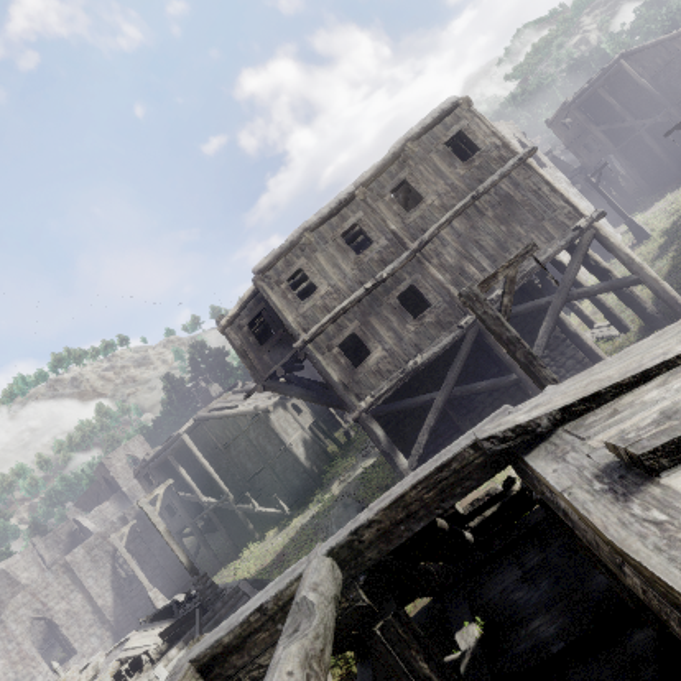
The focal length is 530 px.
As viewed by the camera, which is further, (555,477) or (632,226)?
(632,226)

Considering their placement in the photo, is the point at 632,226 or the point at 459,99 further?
the point at 632,226

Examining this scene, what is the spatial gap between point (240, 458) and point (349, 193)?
2608 centimetres

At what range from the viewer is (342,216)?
56.5 ft

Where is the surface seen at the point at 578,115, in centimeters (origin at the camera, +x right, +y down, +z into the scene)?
(1987, -1899, 4460)

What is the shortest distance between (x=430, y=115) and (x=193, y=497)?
31.2 meters

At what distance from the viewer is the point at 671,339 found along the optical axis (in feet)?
16.1

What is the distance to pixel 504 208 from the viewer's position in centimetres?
1666

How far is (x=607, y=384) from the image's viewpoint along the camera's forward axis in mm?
4180

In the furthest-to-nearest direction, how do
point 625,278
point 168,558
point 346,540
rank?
point 168,558 → point 625,278 → point 346,540

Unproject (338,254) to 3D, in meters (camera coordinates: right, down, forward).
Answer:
(-0.12, -2.86, 17.15)

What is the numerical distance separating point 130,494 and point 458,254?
61.5 m

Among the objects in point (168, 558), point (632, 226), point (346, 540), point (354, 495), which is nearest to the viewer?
point (346, 540)

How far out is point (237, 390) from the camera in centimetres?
4262

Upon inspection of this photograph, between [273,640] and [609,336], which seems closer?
[273,640]

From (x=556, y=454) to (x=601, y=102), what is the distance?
50924 millimetres

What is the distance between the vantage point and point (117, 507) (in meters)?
65.3

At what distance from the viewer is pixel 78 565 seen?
3930cm

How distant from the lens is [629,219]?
108 ft

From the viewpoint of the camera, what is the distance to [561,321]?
1845 centimetres

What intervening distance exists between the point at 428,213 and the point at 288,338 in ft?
21.9

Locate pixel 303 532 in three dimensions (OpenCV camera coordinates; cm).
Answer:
(-200, 983, 2767)

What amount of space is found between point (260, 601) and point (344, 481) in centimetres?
2560
